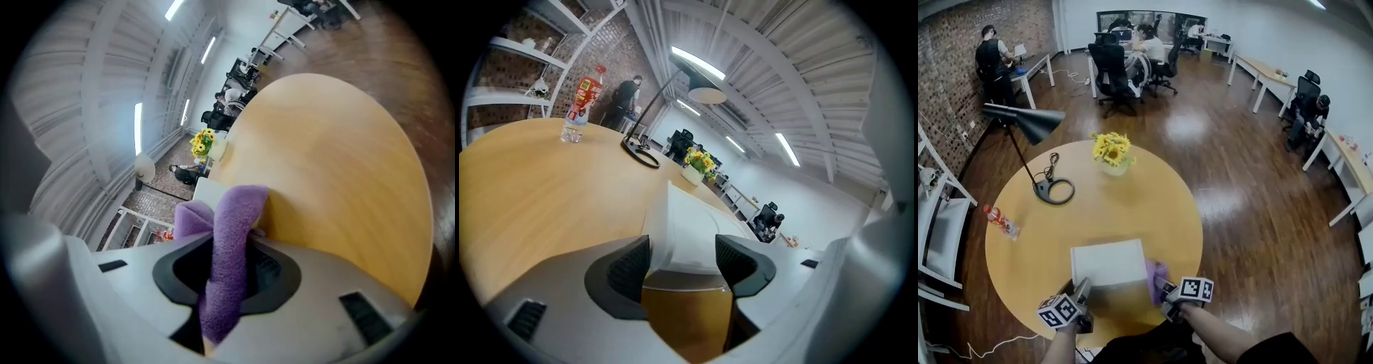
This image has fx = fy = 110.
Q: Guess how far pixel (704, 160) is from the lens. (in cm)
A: 54.9 centimeters
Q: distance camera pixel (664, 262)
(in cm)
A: 8.3 centimeters
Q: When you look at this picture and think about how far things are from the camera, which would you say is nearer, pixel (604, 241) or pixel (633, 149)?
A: Pixel (604, 241)
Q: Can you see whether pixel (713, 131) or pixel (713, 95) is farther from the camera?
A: Pixel (713, 131)
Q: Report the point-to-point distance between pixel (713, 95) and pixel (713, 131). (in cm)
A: 494.0 centimeters
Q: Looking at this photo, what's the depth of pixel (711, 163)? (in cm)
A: 57.3 centimeters
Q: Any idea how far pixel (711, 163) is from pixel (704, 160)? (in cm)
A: 4.7 centimeters
